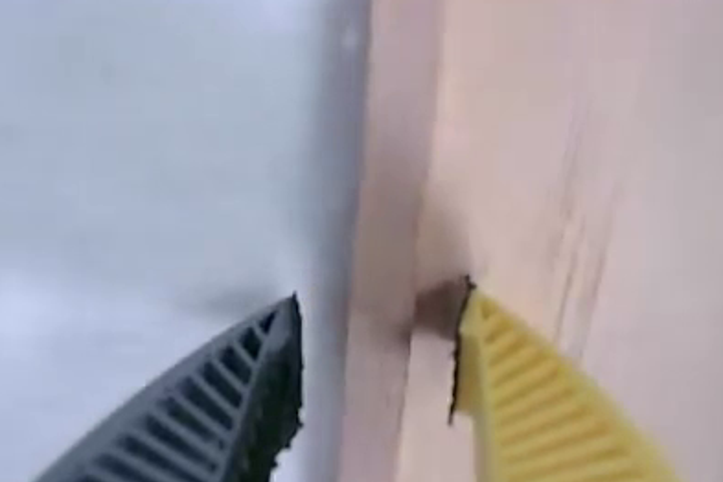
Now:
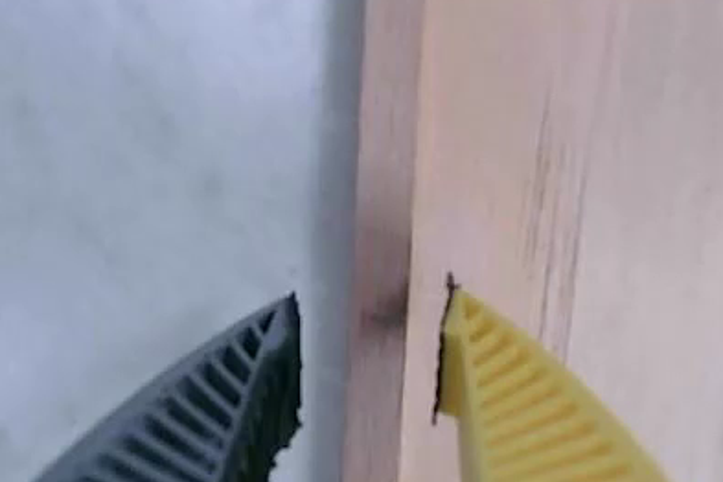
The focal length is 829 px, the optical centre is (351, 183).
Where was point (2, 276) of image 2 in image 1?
out of view
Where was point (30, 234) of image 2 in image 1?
out of view
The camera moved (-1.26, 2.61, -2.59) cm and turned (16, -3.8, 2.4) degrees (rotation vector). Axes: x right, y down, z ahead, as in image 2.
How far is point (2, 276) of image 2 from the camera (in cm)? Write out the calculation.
Match in image 1: out of view, so can't triangulate
Depth by eye: about 14.1 cm
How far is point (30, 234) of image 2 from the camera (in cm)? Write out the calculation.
Match in image 1: out of view, so can't triangulate
Depth by eye: about 13.9 cm
